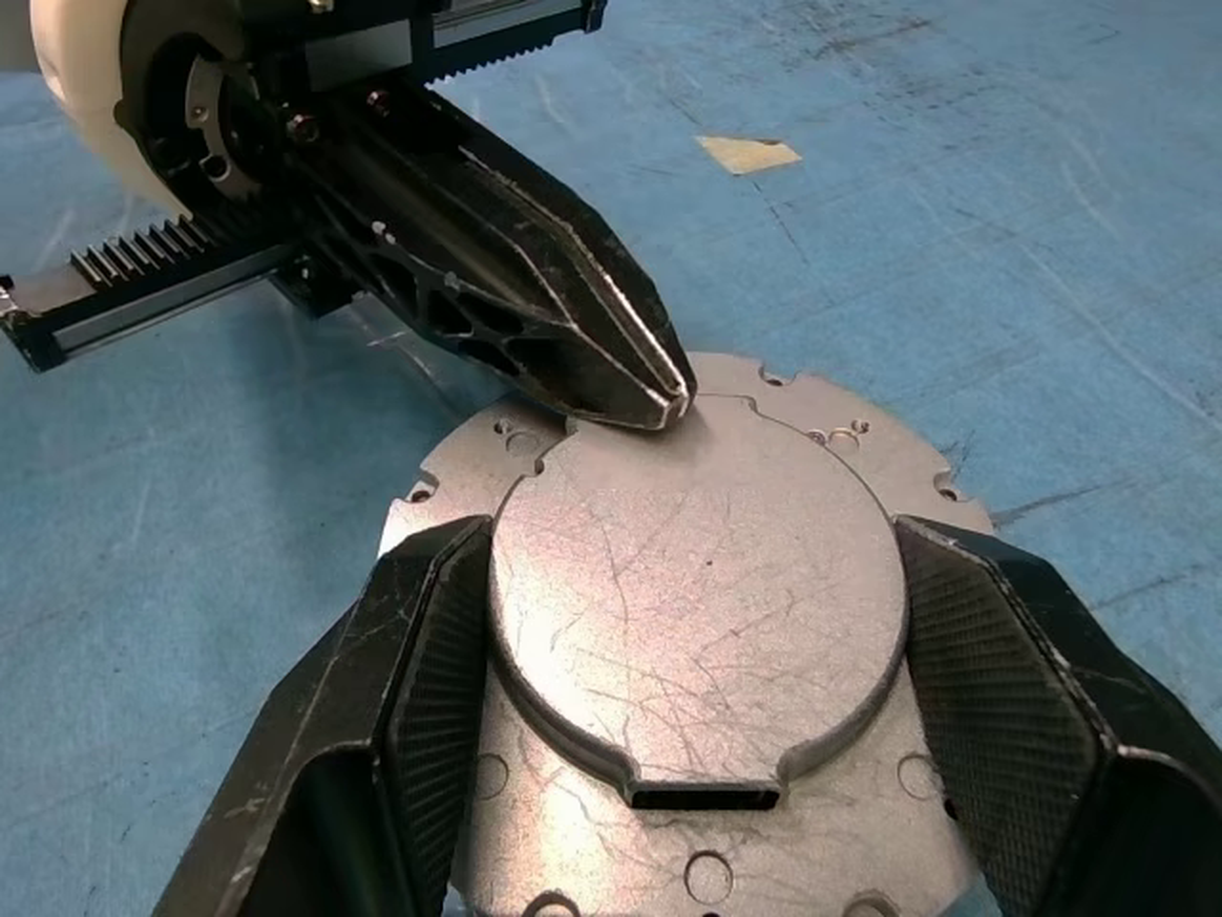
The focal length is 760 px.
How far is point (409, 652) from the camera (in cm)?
7.1
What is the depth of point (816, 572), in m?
0.092
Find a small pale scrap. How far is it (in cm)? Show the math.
Location: (745, 157)
Endpoints: (712, 155), (800, 159)
Size in pixels = √((800 - 712)² + (159 - 155)²) = 88 px
Physical size ≈ 2.8 cm
Distance from the camera = focal length · physical size / size in pixels = 760 · 2.8 / 88 = 24.2 cm
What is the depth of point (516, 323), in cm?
10.6
